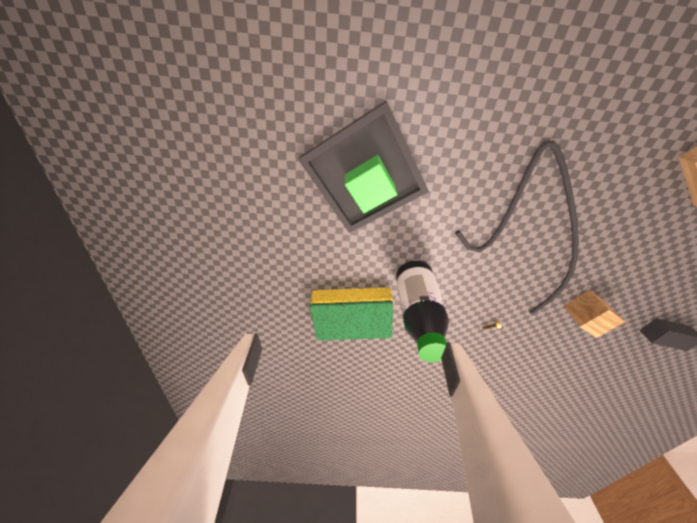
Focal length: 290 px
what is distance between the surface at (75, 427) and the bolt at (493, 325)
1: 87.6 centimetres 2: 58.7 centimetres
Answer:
2: 58.7 centimetres
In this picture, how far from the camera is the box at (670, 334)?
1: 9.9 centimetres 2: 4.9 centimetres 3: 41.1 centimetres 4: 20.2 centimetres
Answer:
3: 41.1 centimetres
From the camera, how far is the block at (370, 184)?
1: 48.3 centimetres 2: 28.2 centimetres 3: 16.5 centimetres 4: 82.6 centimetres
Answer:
2: 28.2 centimetres
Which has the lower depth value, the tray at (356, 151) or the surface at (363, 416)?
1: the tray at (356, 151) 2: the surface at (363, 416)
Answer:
1: the tray at (356, 151)
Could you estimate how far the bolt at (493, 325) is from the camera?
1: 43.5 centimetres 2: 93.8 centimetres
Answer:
1: 43.5 centimetres
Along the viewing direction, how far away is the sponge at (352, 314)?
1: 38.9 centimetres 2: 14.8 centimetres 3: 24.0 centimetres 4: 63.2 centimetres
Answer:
1: 38.9 centimetres
